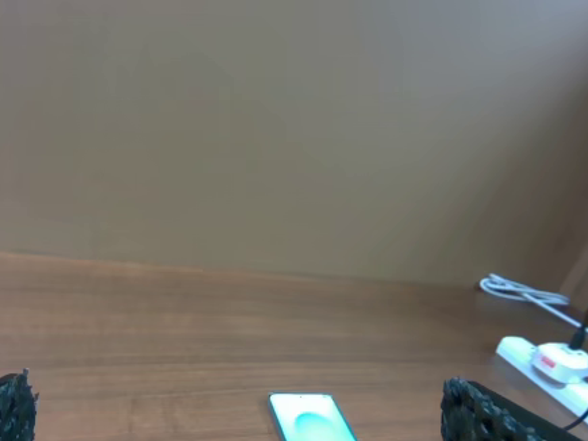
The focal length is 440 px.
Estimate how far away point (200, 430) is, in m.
0.374
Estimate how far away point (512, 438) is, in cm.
7.5
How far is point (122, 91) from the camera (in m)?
0.550
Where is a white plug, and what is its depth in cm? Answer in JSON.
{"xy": [565, 364], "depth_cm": 54.2}
